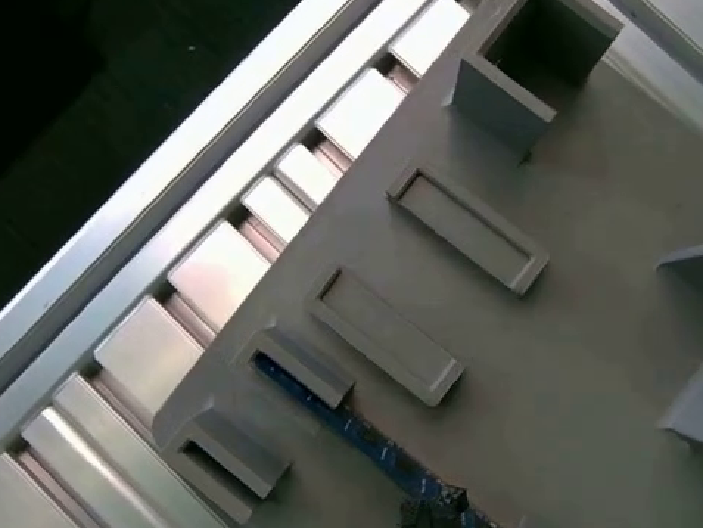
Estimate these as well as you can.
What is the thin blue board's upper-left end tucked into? a slot on the grey fixture
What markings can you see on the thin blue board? small white marks
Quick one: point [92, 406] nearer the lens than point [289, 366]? No.
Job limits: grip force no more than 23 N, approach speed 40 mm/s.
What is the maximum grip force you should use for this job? The grip force should be no more than 23 N.
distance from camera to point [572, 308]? It's 19.9 cm away.
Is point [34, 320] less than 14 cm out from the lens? No.
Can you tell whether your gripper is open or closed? No, the gripper's fingers can't be made out clearly enough to tell whether it's open or closed.
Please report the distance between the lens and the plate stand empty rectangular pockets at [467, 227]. 19.5 cm from the camera.
